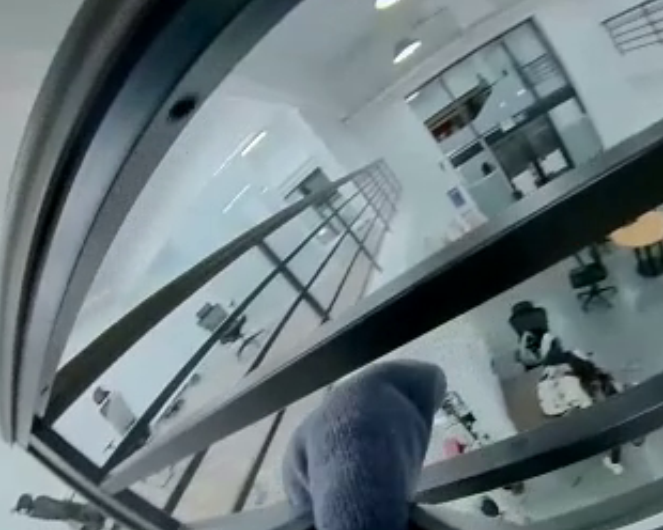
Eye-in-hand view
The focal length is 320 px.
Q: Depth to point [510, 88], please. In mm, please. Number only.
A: 6854
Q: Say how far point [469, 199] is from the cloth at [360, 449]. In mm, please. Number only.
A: 8522
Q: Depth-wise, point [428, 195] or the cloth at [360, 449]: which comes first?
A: cloth at [360, 449]
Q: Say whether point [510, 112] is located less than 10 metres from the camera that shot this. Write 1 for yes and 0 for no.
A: 1
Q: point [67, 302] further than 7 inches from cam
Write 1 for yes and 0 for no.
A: 1
